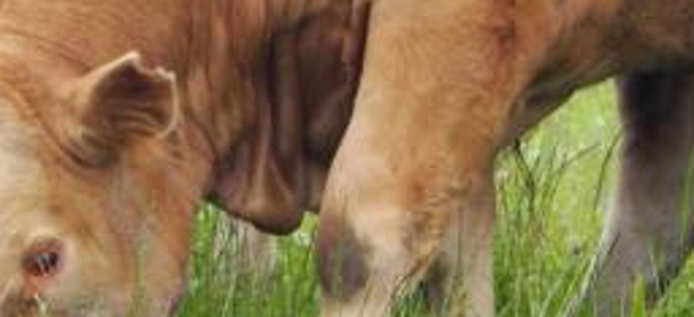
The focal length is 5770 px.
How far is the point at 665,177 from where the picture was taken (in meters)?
15.2

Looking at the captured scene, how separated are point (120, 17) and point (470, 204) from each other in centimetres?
148

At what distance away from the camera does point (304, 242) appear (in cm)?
1557

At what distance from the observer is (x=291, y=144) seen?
1272cm

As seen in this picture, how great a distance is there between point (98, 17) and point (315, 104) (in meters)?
0.77

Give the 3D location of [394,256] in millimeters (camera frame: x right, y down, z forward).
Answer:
(96, 198, 11718)

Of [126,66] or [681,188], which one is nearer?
[126,66]

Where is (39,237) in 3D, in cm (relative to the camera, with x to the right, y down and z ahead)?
(-61, 16, 1144)

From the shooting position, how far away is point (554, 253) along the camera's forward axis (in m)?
15.8

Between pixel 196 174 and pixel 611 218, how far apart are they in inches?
131

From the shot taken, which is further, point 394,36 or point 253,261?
point 253,261

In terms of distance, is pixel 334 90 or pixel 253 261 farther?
pixel 253 261

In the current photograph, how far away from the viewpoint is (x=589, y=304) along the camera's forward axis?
14804mm

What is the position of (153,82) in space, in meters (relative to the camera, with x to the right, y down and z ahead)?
(-0.38, -0.15, 11.34)

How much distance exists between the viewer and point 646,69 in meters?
13.0

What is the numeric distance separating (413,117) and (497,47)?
25 cm

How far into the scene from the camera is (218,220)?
15.0m

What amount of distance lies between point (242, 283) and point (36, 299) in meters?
2.69

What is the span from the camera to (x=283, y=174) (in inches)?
504

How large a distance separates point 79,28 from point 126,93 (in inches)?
21.0

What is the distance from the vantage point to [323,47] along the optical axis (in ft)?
40.7
